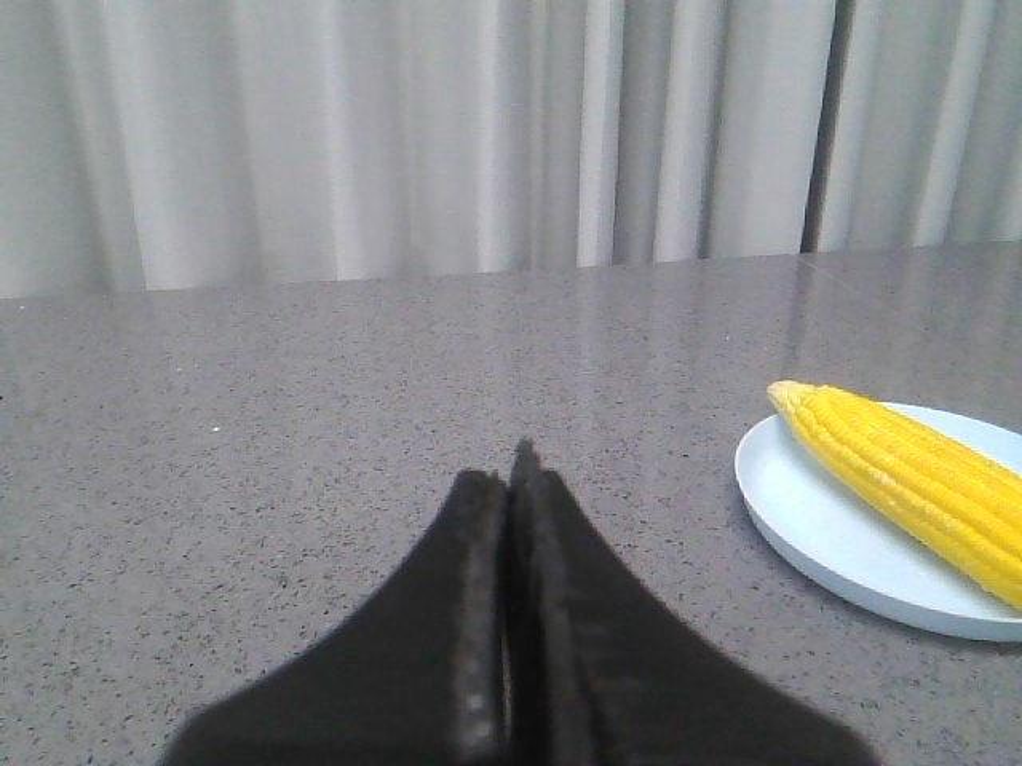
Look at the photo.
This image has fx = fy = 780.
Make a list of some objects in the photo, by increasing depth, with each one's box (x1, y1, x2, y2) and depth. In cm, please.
1. yellow corn cob: [768, 380, 1022, 610]; 34.7 cm
2. light blue plate: [735, 404, 1022, 642]; 40.0 cm
3. white curtain: [0, 0, 1022, 295]; 67.6 cm

